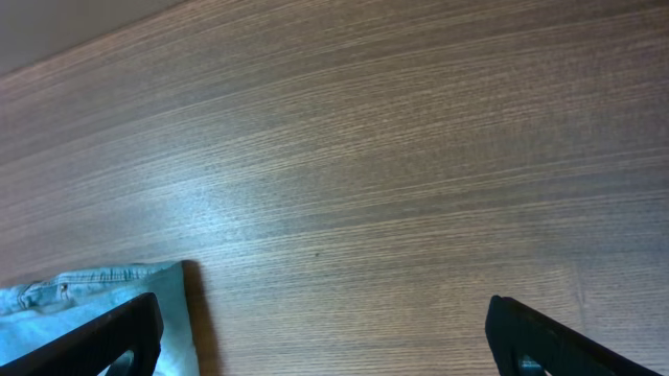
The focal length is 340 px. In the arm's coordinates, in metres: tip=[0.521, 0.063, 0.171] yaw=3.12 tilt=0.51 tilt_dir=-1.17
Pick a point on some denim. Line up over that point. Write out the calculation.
Denim: pixel (47, 307)
Going straight down, the gripper lands at: (382, 238)
Gap right in the image: about -0.328 m
Gap up in the image: about -0.079 m
Image right, in the arm's axes = (cos(yaw), sin(yaw)) = (cos(3.12), sin(3.12)) = (-1.000, 0.022)
Image up, in the arm's axes = (-sin(yaw), cos(yaw)) = (-0.022, -1.000)
Move = gap right * image right + gap up * image up = -0.328 * (-1.000, 0.022) + (-0.079) * (-0.022, -1.000) = (0.330, 0.072) m
Target = tip + move = (0.521, 0.063) + (0.330, 0.072) = (0.851, 0.135) m
Length of the move = sqrt(0.330^2 + 0.072^2) = 0.338 m
Already lined up (within 0.02 m)? 0.338 >= 0.02, so no
